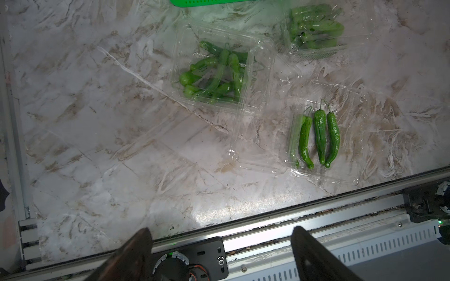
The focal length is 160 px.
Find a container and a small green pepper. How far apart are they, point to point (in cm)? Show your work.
Container: pixel (196, 31), depth ≈ 32.3 cm
Small green pepper: pixel (333, 129), depth ≈ 31.9 cm
Offset across the image ≈ 33.6 cm
Depth offset = 32.3 - 31.9 = 0.4 cm
Distance = √(offset across the image² + depth offset²) = √(33.6² + 0.4²) = 33.6 cm
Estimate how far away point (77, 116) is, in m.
0.295
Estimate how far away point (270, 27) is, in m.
0.338
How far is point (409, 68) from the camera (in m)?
0.368
